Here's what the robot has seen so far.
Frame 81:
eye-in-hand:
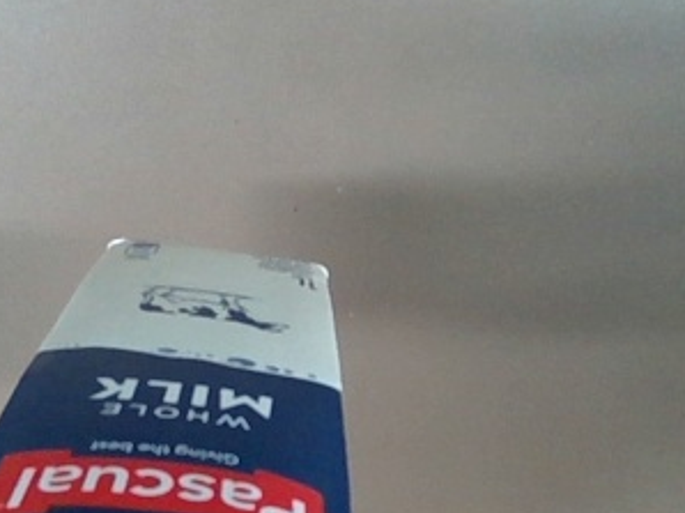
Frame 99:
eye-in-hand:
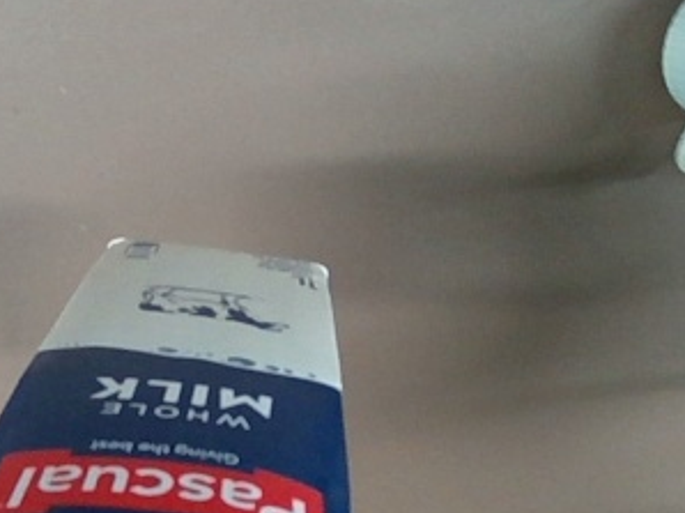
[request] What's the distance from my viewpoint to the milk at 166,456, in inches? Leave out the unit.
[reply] 5.6
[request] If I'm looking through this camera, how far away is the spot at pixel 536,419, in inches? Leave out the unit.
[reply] 22.7
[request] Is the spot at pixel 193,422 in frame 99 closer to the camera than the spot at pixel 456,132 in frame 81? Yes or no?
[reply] yes
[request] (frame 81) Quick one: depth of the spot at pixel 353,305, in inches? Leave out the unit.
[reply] 20.5
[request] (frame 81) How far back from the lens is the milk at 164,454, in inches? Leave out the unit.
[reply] 5.7
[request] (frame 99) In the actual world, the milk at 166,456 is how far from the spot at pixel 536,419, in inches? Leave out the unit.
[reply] 18.3
